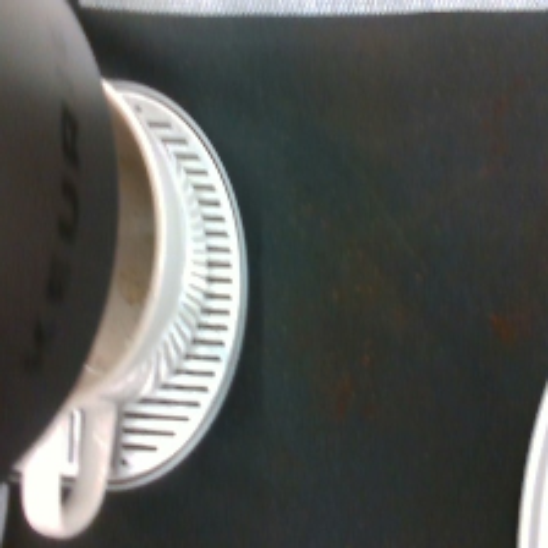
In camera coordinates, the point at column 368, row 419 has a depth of 35.0 cm.
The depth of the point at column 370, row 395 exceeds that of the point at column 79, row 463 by 4.7 cm.
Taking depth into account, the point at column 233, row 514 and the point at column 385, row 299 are 12.2 cm apart.
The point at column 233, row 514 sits 34.9 cm from the camera.
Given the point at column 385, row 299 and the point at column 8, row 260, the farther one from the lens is the point at column 385, row 299.
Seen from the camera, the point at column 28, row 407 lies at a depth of 13.5 cm.
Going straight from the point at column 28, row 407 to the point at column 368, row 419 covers 24.3 cm.
